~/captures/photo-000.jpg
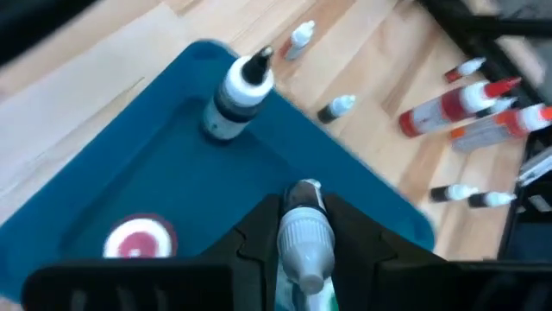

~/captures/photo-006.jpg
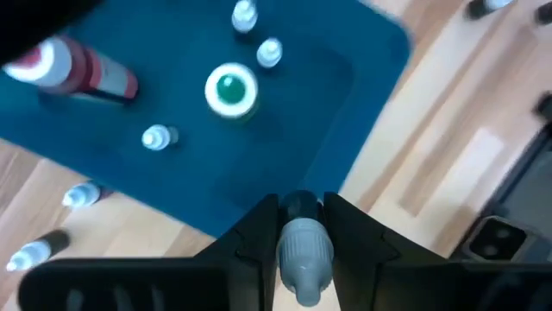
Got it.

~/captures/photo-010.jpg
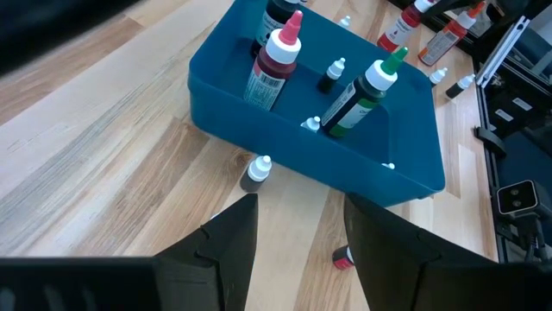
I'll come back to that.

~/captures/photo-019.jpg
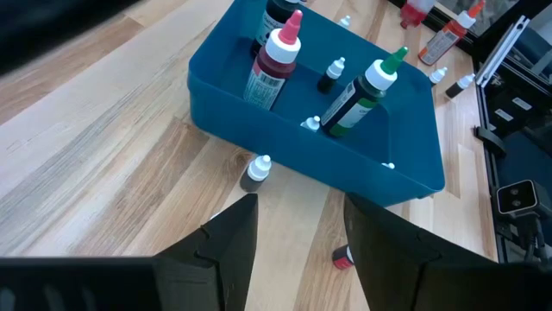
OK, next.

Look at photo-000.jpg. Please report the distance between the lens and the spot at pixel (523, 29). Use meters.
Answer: Around 0.391 m.
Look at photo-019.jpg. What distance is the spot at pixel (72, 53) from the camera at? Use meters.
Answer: Around 0.263 m.
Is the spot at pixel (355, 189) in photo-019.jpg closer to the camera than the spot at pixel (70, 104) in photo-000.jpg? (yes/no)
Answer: No.
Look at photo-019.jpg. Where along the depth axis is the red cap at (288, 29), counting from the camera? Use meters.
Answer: Around 0.221 m.
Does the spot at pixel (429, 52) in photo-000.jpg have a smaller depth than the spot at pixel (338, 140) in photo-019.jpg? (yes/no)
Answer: No.
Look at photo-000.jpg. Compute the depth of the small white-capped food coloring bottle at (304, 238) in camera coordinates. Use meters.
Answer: Around 0.078 m.
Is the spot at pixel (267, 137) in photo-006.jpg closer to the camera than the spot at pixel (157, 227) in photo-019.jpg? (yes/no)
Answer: No.
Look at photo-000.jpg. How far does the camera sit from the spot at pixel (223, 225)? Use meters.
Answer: Around 0.240 m.
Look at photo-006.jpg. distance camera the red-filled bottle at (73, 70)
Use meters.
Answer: Around 0.150 m.
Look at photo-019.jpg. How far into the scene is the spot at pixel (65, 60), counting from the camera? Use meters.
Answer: Around 0.257 m.
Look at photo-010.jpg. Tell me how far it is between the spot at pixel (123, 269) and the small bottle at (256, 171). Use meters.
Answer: Around 0.202 m.
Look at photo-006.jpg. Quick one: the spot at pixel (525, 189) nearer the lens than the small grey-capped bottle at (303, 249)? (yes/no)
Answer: No.
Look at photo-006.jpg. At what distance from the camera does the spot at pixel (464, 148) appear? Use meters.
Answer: Around 0.270 m.
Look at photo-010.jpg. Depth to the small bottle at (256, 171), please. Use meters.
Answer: Around 0.237 m.
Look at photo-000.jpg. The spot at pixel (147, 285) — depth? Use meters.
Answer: Around 0.035 m.
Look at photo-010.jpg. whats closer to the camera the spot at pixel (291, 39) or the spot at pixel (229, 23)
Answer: The spot at pixel (291, 39).
